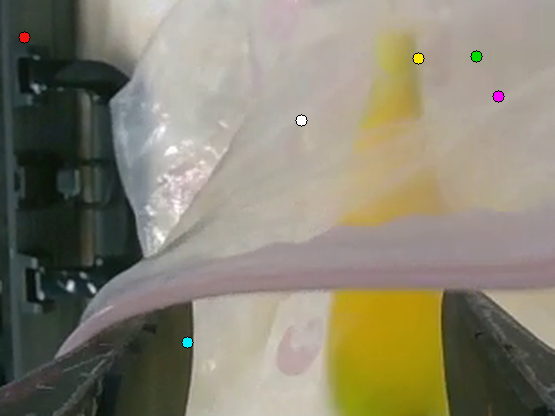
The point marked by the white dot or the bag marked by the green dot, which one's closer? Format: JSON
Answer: {"estimate": "bag marked by the green dot"}
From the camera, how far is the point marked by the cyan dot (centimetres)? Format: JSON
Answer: {"estimate_cm": 13.7}
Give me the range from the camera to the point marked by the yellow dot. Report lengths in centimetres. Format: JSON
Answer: {"estimate_cm": 33.7}
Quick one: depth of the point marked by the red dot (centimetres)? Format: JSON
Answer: {"estimate_cm": 46.0}
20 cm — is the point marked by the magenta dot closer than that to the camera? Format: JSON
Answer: {"estimate": false}
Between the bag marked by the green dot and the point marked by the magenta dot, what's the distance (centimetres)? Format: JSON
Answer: {"estimate_cm": 2.0}
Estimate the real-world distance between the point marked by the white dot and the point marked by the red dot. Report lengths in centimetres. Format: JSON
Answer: {"estimate_cm": 18.4}
